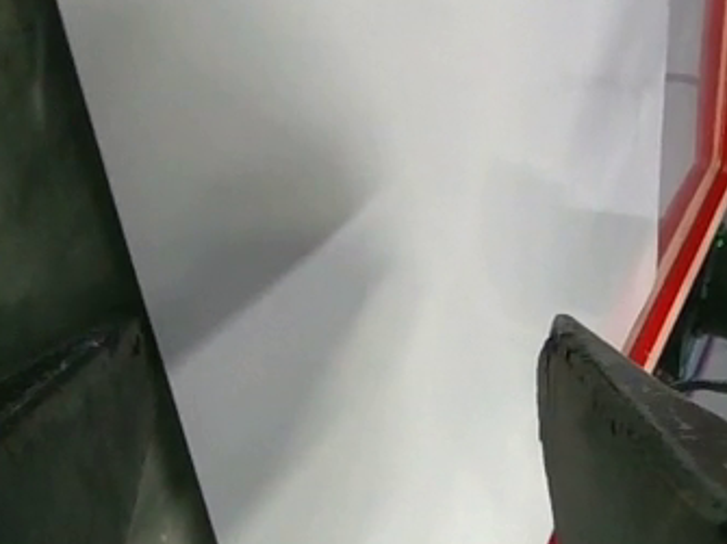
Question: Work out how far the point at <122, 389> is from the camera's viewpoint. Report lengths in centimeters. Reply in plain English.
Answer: Seen from the camera, the point at <122, 389> lies at a depth of 13.1 cm.

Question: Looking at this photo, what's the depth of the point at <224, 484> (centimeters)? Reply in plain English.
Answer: Relative to the camera, the point at <224, 484> sits at a depth of 18.1 cm.

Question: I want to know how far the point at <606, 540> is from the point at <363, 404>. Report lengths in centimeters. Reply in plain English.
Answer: As the crow flies, the point at <606, 540> to the point at <363, 404> is 12.5 cm.

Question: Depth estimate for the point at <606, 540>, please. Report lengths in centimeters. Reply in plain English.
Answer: The distance between the lens and the point at <606, 540> is 10.2 cm.

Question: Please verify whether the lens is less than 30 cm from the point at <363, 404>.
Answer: yes

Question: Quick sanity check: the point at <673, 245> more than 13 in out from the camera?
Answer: yes

